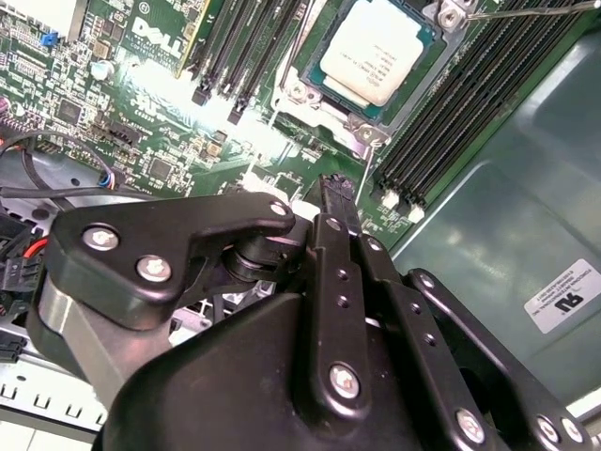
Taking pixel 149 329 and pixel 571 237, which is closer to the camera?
pixel 149 329

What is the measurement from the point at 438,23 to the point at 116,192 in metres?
0.206

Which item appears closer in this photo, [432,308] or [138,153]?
[432,308]

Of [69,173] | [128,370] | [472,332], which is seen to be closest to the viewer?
[128,370]

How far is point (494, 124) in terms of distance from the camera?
0.714ft

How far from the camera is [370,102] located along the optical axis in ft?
0.672

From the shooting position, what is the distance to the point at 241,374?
63 millimetres

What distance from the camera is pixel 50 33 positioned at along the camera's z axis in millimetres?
187

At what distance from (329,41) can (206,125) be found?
3.29 inches

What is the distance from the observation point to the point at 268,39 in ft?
0.630

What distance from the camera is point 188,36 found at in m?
0.193

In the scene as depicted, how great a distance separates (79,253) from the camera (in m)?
0.066

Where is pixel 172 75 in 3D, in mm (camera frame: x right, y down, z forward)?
(-70, -81, 203)

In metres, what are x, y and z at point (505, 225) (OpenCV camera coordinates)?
(0.104, 0.001, 0.186)

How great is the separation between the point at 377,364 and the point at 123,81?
0.659 ft

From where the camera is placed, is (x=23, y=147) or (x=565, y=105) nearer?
(x=565, y=105)

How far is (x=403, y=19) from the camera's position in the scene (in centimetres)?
18.3

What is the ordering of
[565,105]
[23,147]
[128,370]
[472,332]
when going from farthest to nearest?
[23,147]
[565,105]
[472,332]
[128,370]

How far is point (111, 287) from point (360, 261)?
7.5 cm

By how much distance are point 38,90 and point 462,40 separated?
234 millimetres

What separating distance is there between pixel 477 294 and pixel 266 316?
0.141 metres

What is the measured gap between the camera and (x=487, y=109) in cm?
21.2

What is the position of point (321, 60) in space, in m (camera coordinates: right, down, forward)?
(0.011, -0.084, 0.192)
